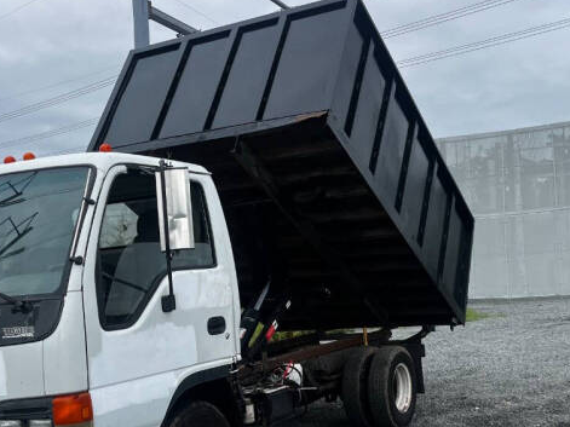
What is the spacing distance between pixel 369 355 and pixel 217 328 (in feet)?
9.33

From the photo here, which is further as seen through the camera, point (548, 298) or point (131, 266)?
point (548, 298)

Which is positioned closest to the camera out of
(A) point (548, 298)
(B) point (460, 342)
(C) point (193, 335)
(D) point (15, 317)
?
(D) point (15, 317)

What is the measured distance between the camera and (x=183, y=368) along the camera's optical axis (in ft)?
15.1

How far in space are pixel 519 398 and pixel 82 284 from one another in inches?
250

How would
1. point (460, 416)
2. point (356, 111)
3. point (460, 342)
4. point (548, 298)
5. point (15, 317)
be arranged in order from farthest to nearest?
1. point (548, 298)
2. point (460, 342)
3. point (460, 416)
4. point (356, 111)
5. point (15, 317)

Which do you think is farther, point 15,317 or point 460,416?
point 460,416

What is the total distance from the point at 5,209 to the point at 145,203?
799 mm

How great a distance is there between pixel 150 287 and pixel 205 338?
0.57 meters

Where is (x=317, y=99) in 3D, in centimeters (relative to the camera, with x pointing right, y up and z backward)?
(25, 84, -554)

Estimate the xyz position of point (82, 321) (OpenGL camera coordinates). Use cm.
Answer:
(-106, -57, -397)

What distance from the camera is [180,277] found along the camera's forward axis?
187 inches

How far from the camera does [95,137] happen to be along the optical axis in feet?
21.6

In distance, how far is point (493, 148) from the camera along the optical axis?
28.8 meters

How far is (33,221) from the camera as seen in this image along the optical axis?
14.4ft

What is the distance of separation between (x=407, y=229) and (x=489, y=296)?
23.5m

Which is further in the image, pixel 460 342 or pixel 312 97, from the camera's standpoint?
pixel 460 342

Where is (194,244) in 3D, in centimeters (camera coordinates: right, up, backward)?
(-55, -20, -460)

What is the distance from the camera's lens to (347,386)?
7.18 metres

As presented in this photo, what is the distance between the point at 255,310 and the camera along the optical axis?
6521 millimetres

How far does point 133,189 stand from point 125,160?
0.60ft

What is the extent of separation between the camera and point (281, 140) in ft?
18.7

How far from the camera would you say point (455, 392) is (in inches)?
368
